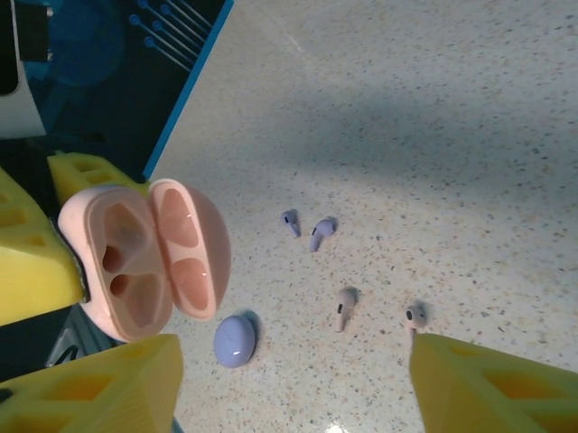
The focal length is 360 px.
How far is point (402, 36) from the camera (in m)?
0.355
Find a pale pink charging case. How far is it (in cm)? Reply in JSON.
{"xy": [151, 254], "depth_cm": 10.8}
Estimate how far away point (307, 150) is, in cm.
39.1
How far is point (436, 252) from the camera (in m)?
0.254
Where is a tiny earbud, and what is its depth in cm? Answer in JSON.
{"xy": [323, 229], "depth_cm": 32.0}
